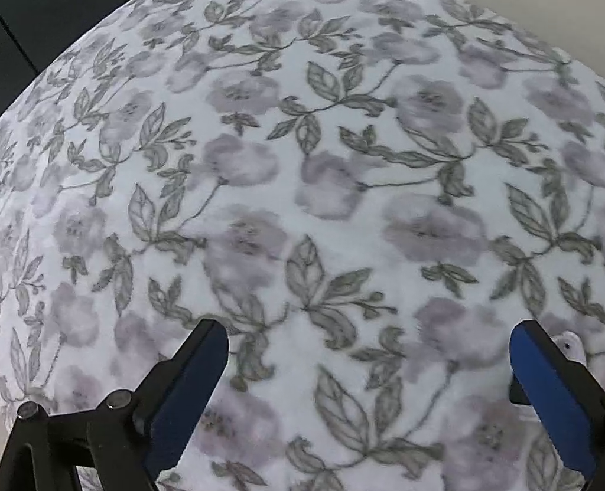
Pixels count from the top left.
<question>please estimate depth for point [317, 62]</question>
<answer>About 31.6 centimeters</answer>
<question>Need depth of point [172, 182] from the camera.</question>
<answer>About 28.7 centimeters</answer>
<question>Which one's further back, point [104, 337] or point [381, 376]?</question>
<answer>Point [104, 337]</answer>
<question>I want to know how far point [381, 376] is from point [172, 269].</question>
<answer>About 16.4 centimeters</answer>
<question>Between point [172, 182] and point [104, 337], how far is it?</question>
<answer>About 13.7 centimeters</answer>
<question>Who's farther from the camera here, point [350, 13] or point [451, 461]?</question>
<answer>Point [350, 13]</answer>
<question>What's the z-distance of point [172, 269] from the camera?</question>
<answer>About 25.8 centimeters</answer>
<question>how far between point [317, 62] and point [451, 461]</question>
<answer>About 34.7 centimeters</answer>
